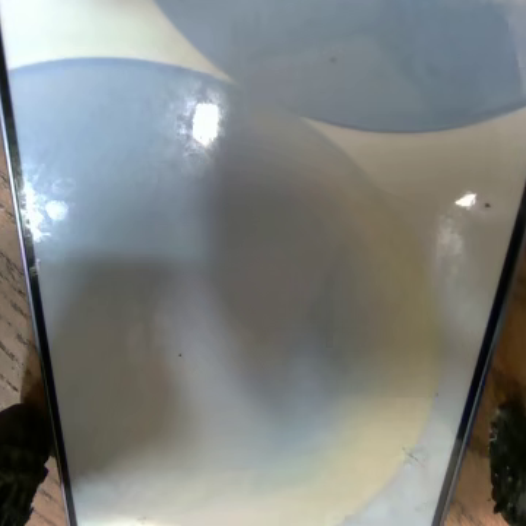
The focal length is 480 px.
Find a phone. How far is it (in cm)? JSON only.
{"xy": [279, 152], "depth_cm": 7.3}
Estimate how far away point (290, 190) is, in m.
0.075
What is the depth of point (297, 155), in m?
0.073
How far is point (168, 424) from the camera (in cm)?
9.3
